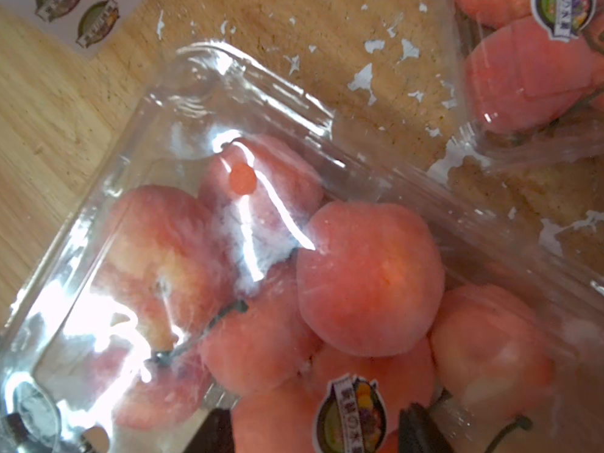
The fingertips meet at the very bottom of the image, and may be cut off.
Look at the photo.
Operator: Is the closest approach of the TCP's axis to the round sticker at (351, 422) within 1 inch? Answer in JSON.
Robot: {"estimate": true}
